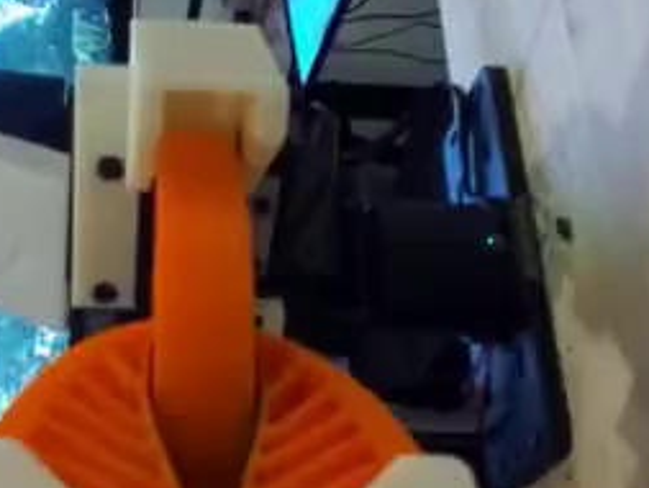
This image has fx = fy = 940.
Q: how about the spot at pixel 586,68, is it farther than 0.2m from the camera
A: yes
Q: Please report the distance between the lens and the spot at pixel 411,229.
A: 0.427m
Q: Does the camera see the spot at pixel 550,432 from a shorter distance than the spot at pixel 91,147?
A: no
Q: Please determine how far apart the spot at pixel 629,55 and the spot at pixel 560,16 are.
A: 0.070m
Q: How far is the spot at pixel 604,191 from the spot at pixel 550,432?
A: 0.098m
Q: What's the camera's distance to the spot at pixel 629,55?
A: 0.367m
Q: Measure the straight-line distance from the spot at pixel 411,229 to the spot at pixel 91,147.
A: 0.195m
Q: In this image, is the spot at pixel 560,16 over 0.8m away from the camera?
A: no
